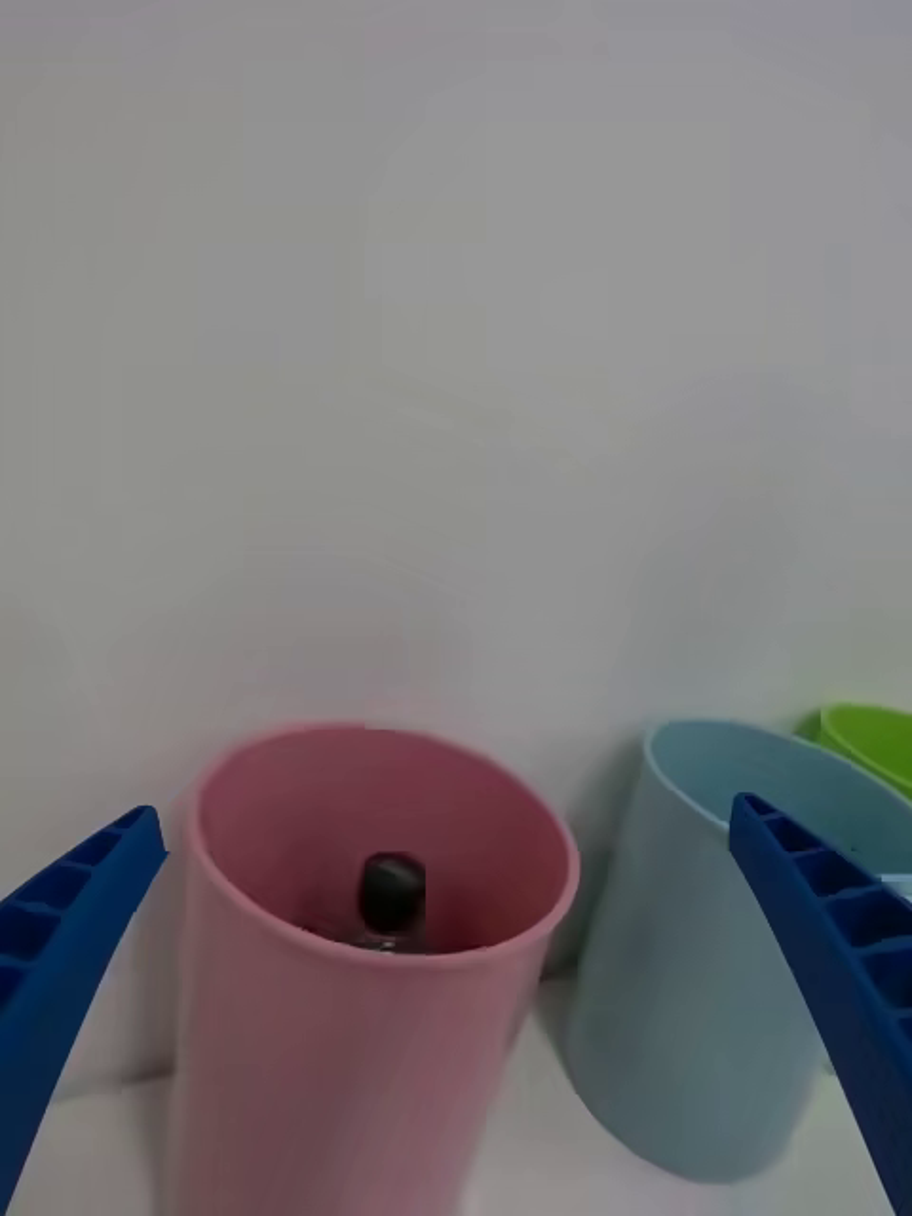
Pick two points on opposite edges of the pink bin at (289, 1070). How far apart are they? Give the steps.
Actual size ~ 14.0 cm
Edges: (183, 965), (532, 987)
Size in pixels = sqrt((532 - 183)**2 + (987 - 965)**2) = 350 px
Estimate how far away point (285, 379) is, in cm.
31.9
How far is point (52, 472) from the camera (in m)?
0.29
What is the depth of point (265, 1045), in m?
0.27
